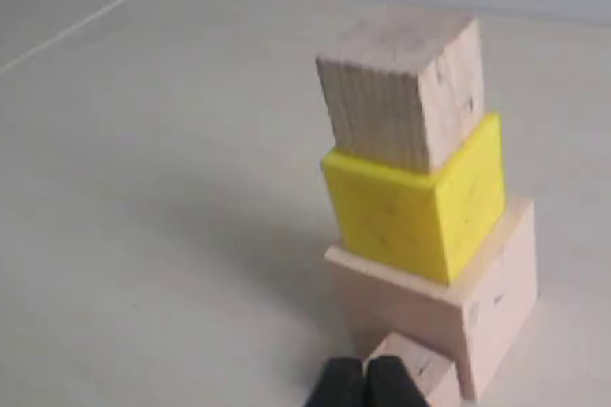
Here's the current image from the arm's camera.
1. After a quarter turn clockwise of the image, which of the tiny wood cube @ (x=403, y=79) or the yellow cube @ (x=418, y=224) lies closer to the right edge?
(A) the tiny wood cube
(B) the yellow cube
(A) the tiny wood cube
2. To get the yellow cube @ (x=418, y=224) more centred, should the arm rotate the camera a bit right?
(A) no
(B) yes
(B) yes
